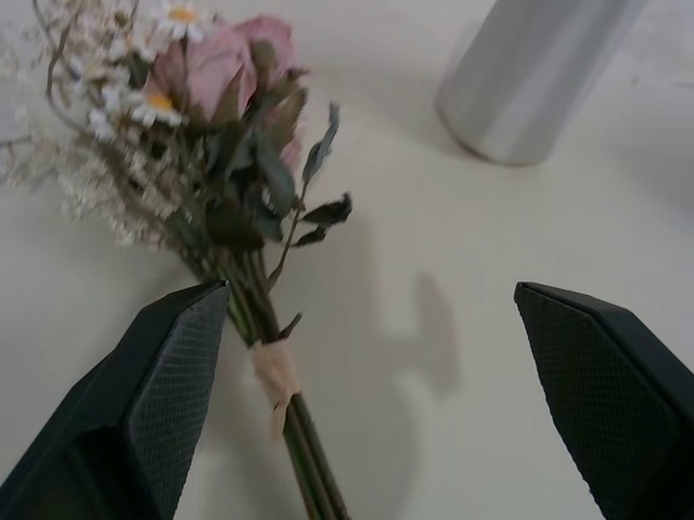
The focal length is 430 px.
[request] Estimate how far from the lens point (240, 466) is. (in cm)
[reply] Roughly 14.9 cm.
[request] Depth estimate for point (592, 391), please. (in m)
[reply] Roughly 0.074 m.
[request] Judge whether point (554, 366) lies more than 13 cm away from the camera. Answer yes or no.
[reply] No.
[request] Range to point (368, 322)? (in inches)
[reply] Roughly 7.4 in.
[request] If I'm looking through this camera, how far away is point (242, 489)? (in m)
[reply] Roughly 0.146 m.
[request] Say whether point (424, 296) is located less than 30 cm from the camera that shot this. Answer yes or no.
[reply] Yes.
